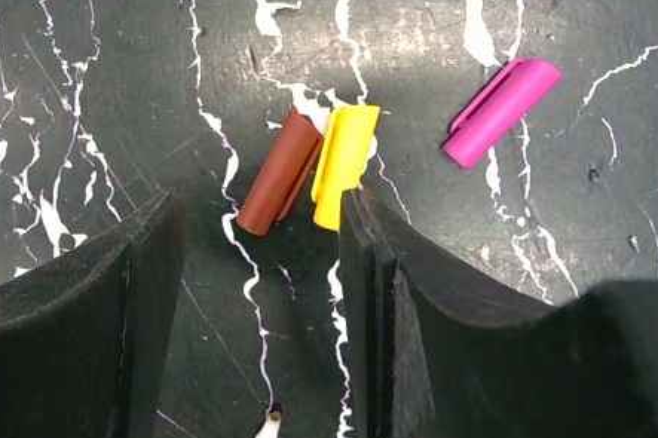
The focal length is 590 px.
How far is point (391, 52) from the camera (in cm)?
19.2
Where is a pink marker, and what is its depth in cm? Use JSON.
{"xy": [525, 79], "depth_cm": 18.0}
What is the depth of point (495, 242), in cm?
19.4
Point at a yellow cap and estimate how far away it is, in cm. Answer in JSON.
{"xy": [349, 128], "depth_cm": 18.5}
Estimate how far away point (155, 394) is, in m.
0.118
